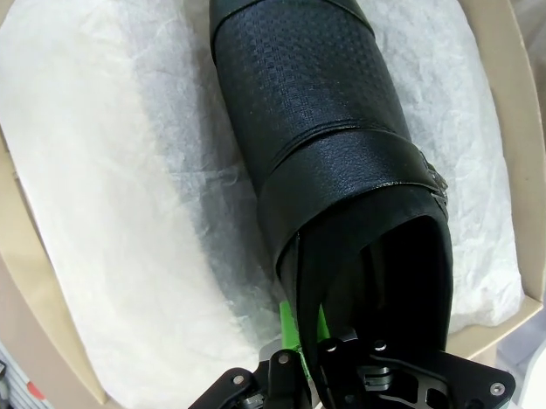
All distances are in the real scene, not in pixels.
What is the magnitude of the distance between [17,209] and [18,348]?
0.21 metres

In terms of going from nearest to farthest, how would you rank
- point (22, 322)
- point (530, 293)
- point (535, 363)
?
1. point (530, 293)
2. point (22, 322)
3. point (535, 363)

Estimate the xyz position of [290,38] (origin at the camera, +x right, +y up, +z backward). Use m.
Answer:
(0.006, 0.064, -0.109)

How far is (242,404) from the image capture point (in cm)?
9.1

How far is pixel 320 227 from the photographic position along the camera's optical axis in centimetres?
9.3

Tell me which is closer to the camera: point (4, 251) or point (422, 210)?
point (422, 210)

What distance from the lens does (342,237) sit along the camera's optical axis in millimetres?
92

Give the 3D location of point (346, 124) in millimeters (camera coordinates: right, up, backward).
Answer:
(24, 27, -102)

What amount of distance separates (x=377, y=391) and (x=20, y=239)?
291mm

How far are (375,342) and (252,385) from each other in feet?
0.15

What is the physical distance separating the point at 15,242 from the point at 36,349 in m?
0.17

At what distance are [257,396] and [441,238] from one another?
0.09 meters

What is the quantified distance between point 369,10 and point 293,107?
92 millimetres

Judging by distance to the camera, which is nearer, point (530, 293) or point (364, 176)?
point (364, 176)

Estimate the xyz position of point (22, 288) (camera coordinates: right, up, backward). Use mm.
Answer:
(-220, -69, -207)

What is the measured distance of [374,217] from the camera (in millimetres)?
90

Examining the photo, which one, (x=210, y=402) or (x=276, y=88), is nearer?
(x=210, y=402)

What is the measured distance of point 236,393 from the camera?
0.294 feet

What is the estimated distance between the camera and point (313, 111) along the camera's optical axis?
10.5 cm

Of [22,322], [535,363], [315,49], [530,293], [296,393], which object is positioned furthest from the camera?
[535,363]

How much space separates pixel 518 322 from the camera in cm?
17.0

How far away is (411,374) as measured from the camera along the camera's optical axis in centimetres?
8.3

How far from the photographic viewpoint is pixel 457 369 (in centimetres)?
7.6
